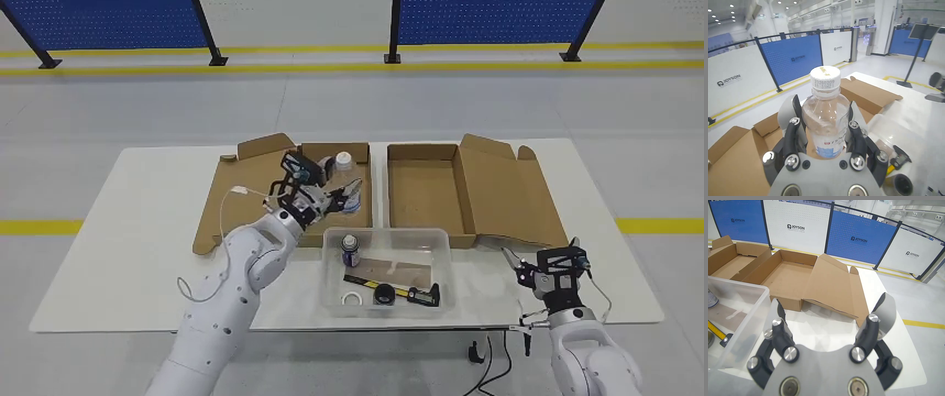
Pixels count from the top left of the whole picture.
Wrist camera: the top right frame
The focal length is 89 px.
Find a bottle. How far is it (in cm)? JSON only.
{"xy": [824, 121], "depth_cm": 10.1}
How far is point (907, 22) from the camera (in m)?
3.02
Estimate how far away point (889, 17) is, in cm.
297.3
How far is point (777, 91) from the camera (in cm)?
217.6
